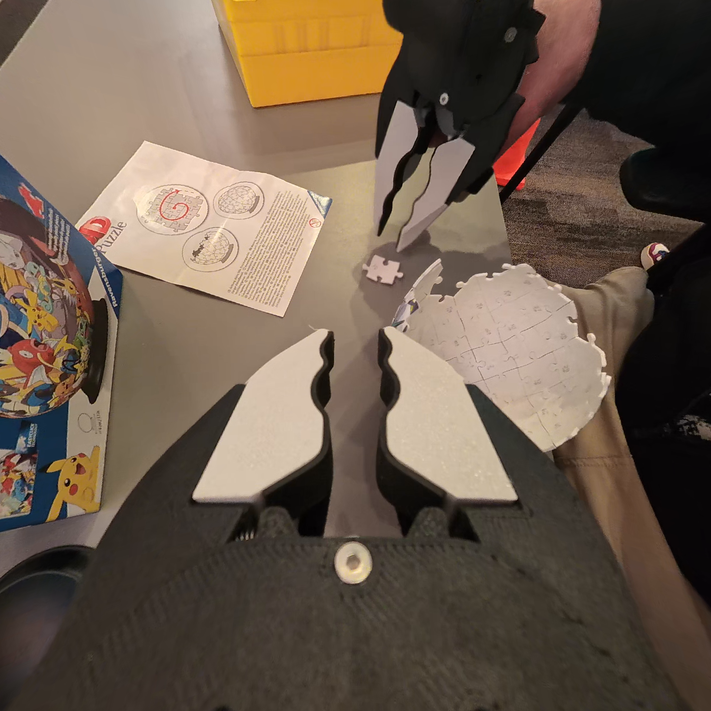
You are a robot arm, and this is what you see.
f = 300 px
Q: How far does point (663, 227) lie from the point of view of this shot (cm)?
A: approximately 138.6 cm
Q: is point (196, 124) behind point (540, 486) depth-wise
A: yep
Q: In terms of depth, which comes first from the camera: point (703, 411) or point (2, 597)?
A: point (2, 597)
